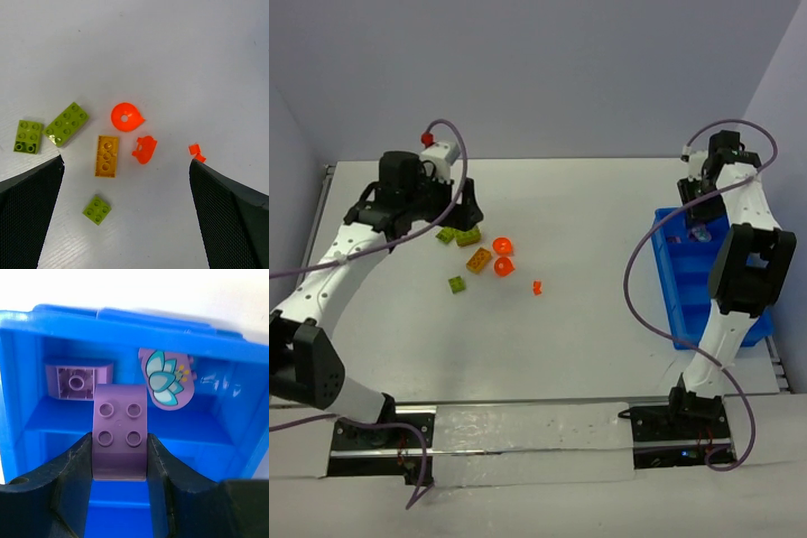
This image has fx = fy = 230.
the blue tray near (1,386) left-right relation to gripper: left
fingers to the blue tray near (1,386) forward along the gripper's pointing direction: 1.6 cm
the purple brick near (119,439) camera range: 13.5 cm
